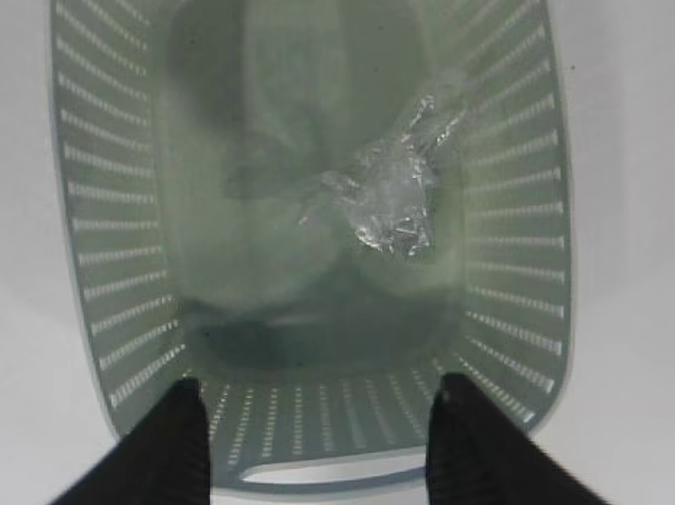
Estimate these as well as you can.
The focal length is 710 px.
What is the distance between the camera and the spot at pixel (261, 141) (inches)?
12.2 in
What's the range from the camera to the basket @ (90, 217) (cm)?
23.4 cm
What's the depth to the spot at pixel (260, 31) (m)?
0.307 m
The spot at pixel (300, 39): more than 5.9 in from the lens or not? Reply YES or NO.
YES
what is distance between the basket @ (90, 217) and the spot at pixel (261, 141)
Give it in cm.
9.6 cm
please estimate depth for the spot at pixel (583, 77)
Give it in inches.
12.5 in
